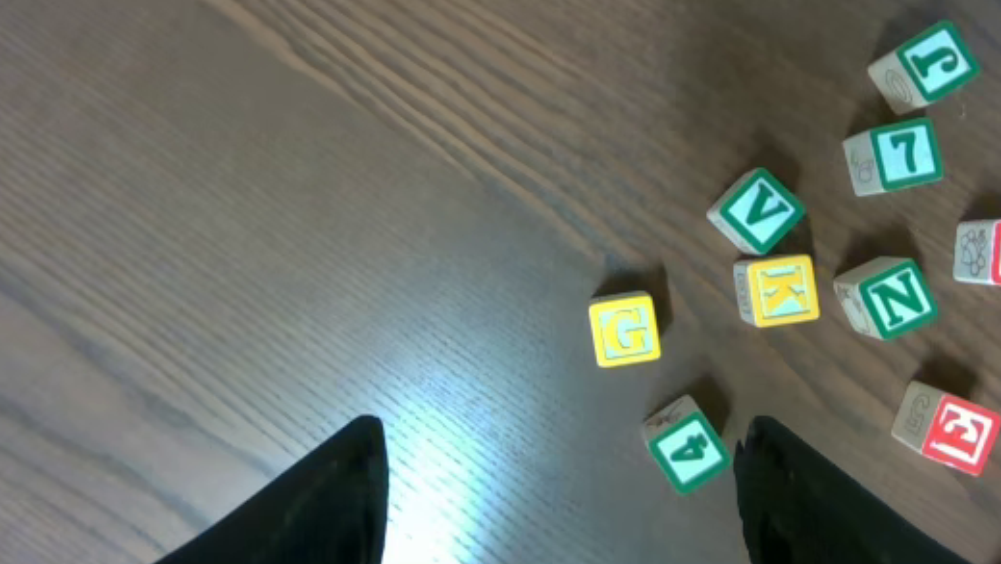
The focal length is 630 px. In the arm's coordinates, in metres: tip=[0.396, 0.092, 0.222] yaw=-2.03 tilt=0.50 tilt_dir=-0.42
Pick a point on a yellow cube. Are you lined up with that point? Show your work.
Yellow cube: pixel (622, 314)
Going straight down, the gripper lands at: (563, 316)
Offset right in the image ≈ 0.028 m
Offset up in the image ≈ 0.004 m
Image right, in the arm's axes = (cos(yaw), sin(yaw)) = (cos(-2.03), sin(-2.03)) = (-0.443, -0.896)
Image up, in the arm's axes = (-sin(yaw), cos(yaw)) = (0.896, -0.443)
Move = offset right × image right + offset up × image up = 0.028 × (-0.443, -0.896) + 0.004 × (0.896, -0.443) = (-0.009, -0.027) m
Target = tip + move = (0.396, 0.092) + (-0.009, -0.027) = (0.387, 0.065) m
Distance to move = √((-0.009)² + (-0.027)²) = 0.028 m
Lined up (within 0.02 m)? 0.028 ≥ 0.02, so no
